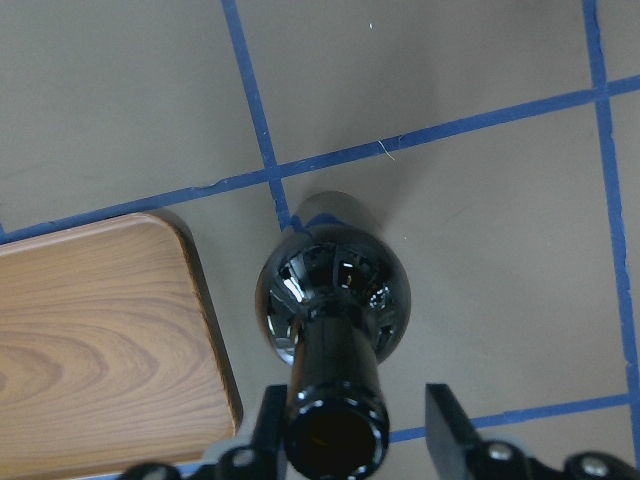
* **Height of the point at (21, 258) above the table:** 0 millimeters
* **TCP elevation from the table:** 211 millimeters
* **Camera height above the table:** 355 millimeters
